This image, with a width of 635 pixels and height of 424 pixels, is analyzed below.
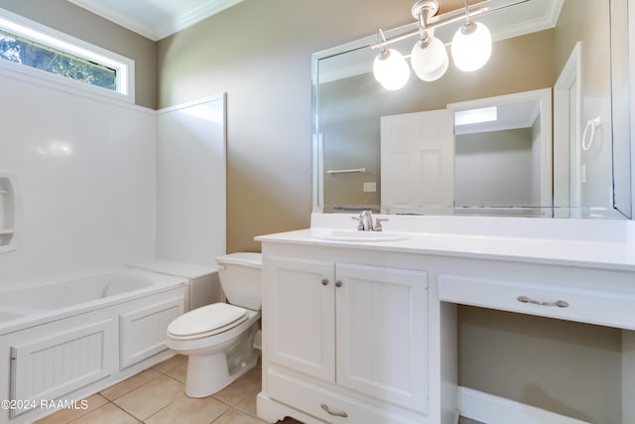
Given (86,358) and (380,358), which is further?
(86,358)

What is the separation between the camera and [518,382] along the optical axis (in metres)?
1.40

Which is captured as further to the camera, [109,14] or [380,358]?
[109,14]

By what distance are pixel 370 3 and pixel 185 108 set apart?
5.82ft

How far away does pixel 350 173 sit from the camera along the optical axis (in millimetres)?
1912

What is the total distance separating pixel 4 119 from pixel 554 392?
3556 mm

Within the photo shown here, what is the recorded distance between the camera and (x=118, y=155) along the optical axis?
262cm

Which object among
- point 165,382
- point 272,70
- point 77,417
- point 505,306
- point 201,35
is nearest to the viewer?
point 505,306

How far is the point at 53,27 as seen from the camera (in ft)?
7.38

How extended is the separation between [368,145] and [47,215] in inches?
94.2

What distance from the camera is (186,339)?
1.54 meters

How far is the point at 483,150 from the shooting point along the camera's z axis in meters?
1.50

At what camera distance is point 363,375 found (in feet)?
4.02

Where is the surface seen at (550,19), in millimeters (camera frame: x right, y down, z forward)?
(1075, -890, 1363)

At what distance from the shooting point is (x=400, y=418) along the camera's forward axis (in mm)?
1168

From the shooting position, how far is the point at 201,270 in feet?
7.91

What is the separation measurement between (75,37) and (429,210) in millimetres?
3010

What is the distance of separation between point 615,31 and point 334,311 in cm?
161

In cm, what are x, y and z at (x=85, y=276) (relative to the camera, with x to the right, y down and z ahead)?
(-184, 51, 234)

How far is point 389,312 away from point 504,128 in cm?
108

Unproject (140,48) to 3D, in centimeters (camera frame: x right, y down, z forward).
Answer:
(-168, -156, 280)

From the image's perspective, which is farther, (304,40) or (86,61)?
(86,61)

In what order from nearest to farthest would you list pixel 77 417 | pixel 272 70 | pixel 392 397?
1. pixel 392 397
2. pixel 77 417
3. pixel 272 70
